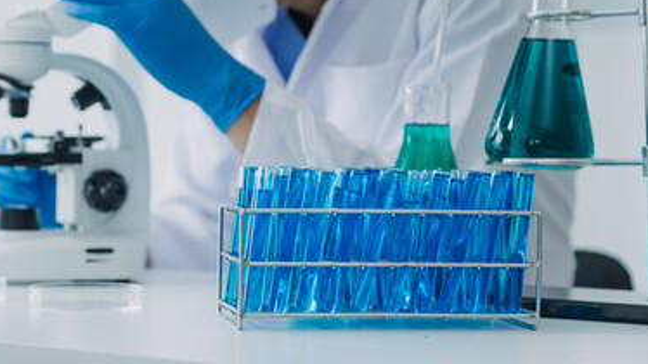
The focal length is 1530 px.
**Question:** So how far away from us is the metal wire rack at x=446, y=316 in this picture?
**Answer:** 1369mm

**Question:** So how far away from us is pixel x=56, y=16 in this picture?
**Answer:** 1797mm

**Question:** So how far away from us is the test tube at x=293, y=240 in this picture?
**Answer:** 1369mm

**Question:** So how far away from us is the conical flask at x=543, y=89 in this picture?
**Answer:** 1451mm

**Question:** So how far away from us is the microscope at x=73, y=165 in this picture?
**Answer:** 1826mm

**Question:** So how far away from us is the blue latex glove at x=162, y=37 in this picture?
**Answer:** 1814mm

